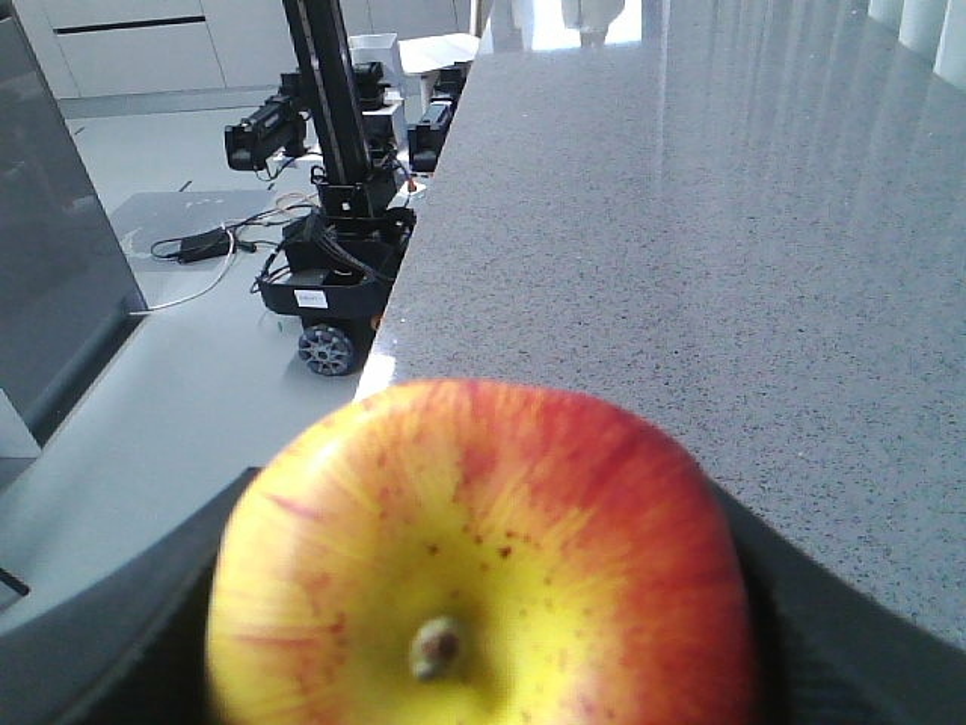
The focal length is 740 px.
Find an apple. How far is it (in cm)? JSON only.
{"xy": [468, 552], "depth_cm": 8.5}
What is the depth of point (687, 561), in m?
0.083
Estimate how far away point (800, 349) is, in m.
0.584
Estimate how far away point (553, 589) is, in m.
0.084
